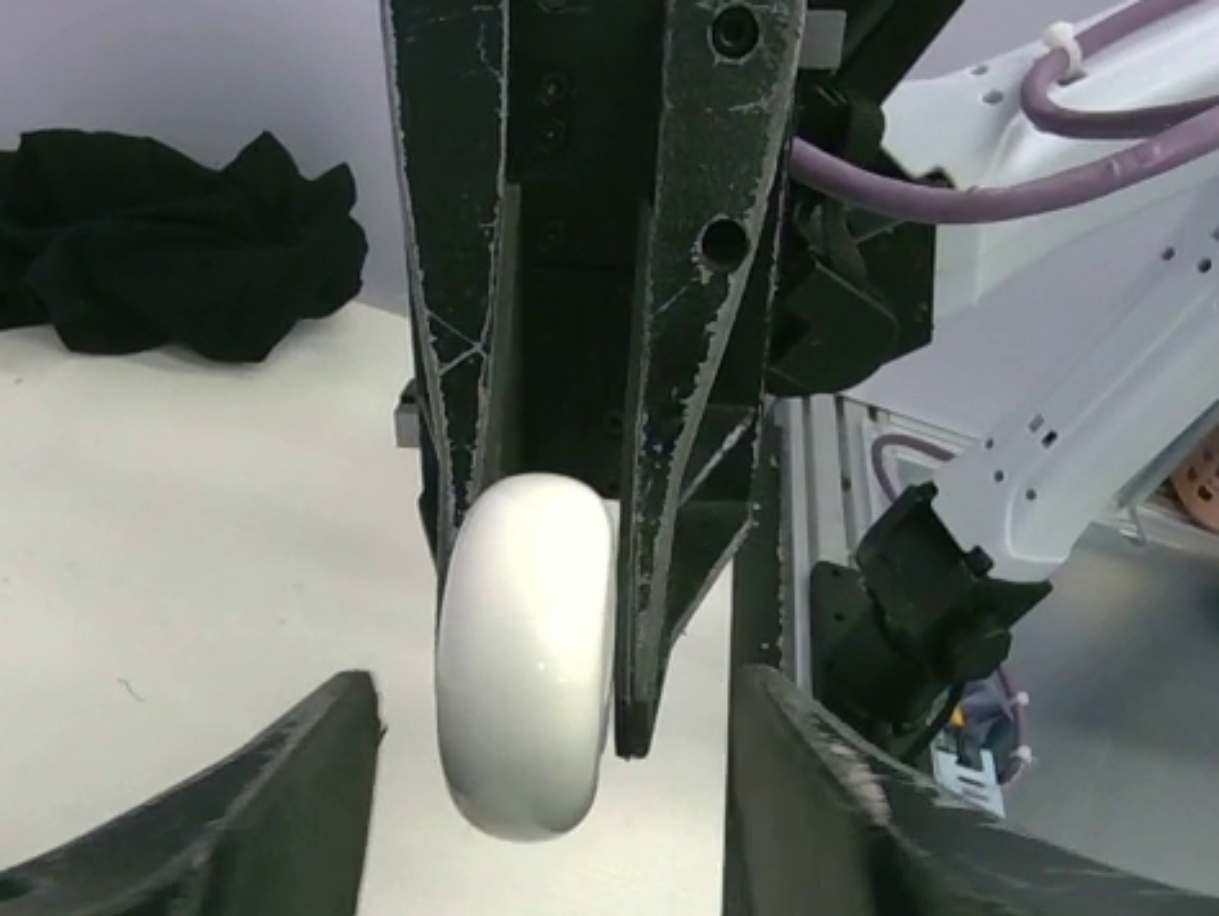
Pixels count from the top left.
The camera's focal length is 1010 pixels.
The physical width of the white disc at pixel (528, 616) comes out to 21 mm.
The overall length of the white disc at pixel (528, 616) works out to 47 mm.
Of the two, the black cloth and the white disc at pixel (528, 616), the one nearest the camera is the white disc.
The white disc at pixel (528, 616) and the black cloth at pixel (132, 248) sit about 578 mm from each other.
